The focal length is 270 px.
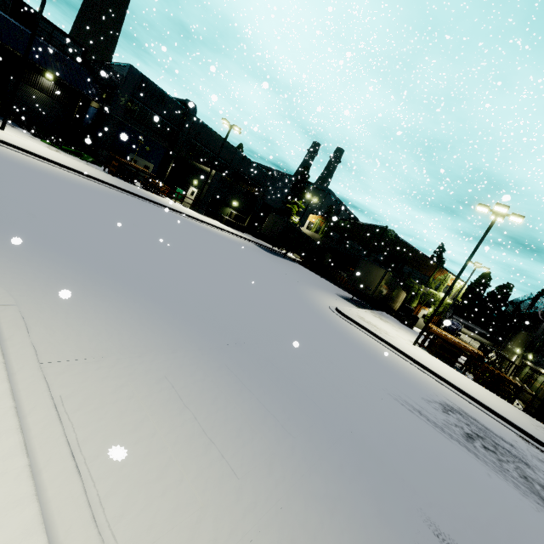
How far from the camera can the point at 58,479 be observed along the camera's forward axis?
2.37 meters

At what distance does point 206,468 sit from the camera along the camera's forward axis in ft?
10.6

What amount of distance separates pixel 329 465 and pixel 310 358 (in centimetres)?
378

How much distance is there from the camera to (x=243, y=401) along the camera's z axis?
4.68 m

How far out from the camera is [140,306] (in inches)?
235

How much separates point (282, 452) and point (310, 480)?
51 centimetres

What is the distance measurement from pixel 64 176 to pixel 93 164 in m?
13.3

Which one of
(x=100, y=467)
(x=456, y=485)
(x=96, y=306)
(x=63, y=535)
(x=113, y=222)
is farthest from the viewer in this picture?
(x=113, y=222)

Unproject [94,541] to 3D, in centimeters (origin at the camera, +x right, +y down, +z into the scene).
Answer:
(-139, 212, 214)

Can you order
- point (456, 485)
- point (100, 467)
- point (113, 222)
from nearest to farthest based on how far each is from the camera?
point (100, 467) → point (456, 485) → point (113, 222)

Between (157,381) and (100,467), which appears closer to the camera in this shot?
(100,467)

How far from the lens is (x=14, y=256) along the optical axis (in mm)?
5406

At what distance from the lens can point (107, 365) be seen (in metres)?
3.97

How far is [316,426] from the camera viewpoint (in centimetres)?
508

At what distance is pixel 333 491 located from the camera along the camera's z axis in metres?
3.84

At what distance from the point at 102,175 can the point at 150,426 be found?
22706mm

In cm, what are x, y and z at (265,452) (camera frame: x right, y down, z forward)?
(-9, 259, 390)

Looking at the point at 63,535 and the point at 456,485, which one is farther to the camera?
the point at 456,485

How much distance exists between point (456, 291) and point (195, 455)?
38.0 meters

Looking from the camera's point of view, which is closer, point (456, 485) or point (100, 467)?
point (100, 467)

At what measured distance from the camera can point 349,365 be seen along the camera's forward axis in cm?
907

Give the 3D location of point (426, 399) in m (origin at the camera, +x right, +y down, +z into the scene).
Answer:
(5.51, 4.57, 9.71)

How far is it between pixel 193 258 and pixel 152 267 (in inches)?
137
